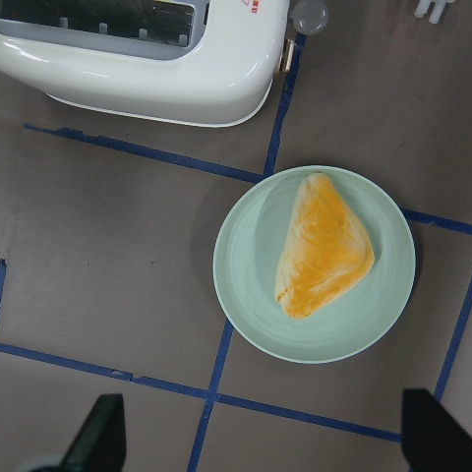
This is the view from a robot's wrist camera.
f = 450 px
Along the approach vector, what's the offset from the TCP to the toaster near (x=122, y=48)?
=> Around 6.0 in.
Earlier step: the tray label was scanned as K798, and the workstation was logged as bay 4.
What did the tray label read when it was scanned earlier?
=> The tray label read K798.
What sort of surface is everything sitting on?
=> Everything is on a grayish-brown surface marked with blue lines.
Before approaching the spot near (x=309, y=15), how far must I move horizontally and vertically to be lined up?
=> 1.7 in to the right, then 7.6 in up.
What's the forward offset of the spot near (x=309, y=15) from the fingertips along the tool axis?
=> Around 6.5 in.
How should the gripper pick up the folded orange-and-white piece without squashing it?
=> Gently, with a light grip.
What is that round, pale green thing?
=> It is a plate.
The gripper should point straight at the toaster near (x=122, y=48). How far must it move in each in-plane direction?
=> 3.2 in to the left, then 6.6 in up.
